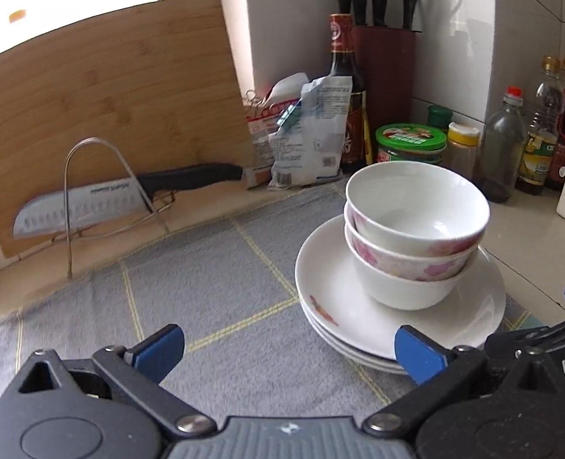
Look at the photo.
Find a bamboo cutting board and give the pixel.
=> (97, 102)
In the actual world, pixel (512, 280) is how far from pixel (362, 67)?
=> 35.3 centimeters
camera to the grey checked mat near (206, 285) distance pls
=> 32.1 centimeters
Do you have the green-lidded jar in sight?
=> Yes
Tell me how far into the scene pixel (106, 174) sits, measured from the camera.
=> 33.4 centimeters
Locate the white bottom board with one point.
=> I can't find the white bottom board in this picture.
